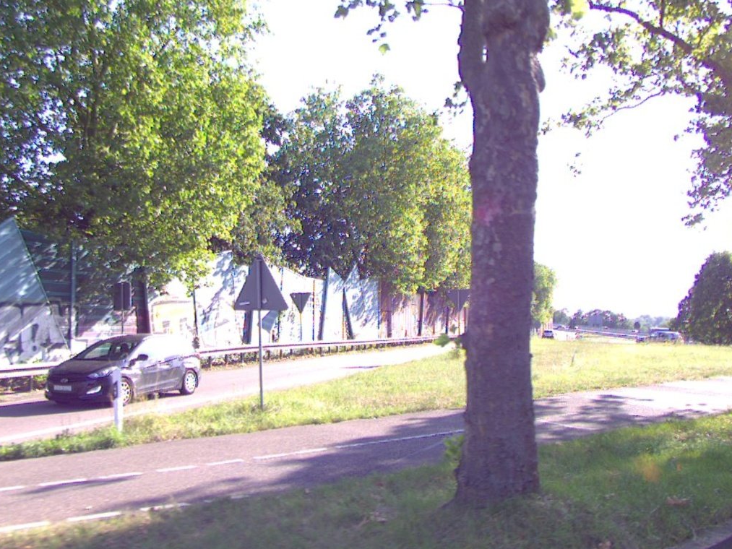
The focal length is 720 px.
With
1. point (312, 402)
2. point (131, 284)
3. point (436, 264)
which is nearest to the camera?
point (312, 402)

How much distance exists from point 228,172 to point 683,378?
14.4 metres

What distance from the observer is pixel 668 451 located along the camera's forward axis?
335 inches

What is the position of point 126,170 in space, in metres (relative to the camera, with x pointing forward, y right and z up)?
(19.69, -6.72, 2.81)

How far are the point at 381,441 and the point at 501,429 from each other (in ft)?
7.31

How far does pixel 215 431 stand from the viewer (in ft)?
35.9

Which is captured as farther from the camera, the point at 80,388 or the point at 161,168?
the point at 161,168

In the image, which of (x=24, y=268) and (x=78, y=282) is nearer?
(x=24, y=268)

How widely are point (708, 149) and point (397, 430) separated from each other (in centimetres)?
1734

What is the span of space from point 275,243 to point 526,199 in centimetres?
3333

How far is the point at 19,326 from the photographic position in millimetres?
18843

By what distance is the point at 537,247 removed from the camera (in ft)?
16.6

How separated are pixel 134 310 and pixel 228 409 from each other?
12.9m

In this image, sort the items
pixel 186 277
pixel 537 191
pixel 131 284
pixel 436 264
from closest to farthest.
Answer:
pixel 537 191 < pixel 131 284 < pixel 186 277 < pixel 436 264

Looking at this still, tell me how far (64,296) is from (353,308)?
2659 centimetres

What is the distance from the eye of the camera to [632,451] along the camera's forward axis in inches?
344

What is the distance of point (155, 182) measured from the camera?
78.2ft

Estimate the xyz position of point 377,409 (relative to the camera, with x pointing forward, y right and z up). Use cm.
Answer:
(1331, 20, -242)

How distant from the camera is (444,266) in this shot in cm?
5987

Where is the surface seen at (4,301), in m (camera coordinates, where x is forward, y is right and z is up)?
(18.42, -9.72, -0.67)

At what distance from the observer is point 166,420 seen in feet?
36.7

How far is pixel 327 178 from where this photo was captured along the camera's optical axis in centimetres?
5335

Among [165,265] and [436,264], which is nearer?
[165,265]
